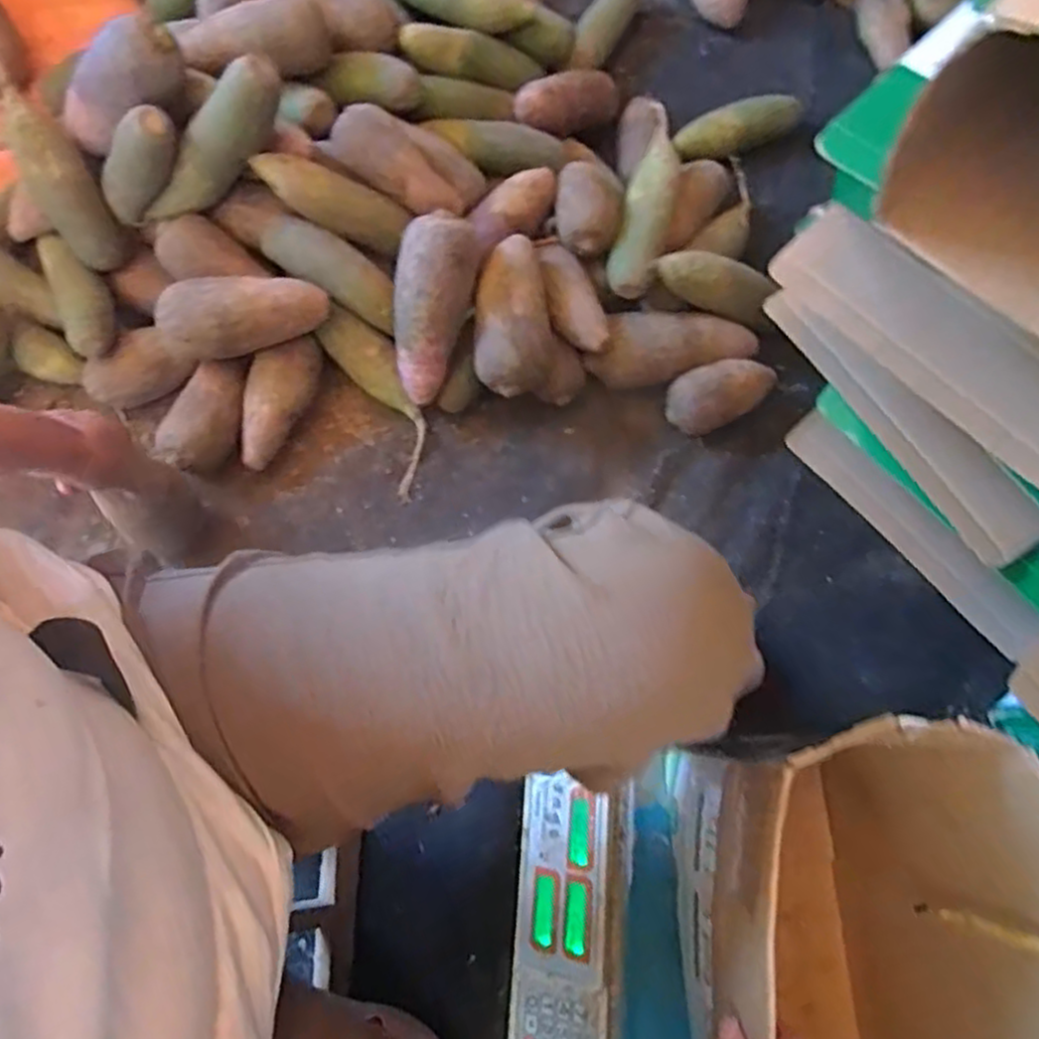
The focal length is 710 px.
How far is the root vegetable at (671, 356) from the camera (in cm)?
83.5
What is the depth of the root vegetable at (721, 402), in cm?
82.5
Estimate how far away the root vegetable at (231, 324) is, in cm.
76.7
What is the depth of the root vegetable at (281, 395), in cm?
80.4
